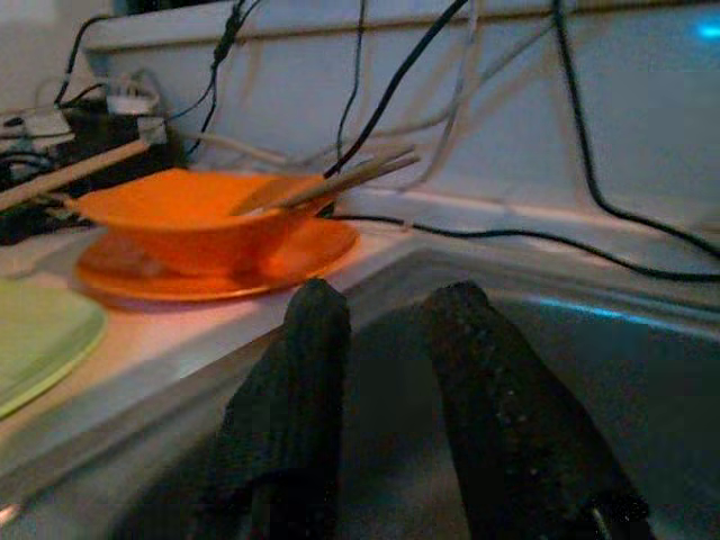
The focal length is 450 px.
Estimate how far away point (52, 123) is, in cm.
56.0
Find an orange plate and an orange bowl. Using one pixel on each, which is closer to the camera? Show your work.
Orange plate: at (114, 267), depth ≈ 33.3 cm
Orange bowl: at (181, 235), depth ≈ 27.6 cm
Compare the depths: 27.6 < 33.3
Closer: orange bowl
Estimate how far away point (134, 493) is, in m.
0.163
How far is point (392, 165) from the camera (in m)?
0.255
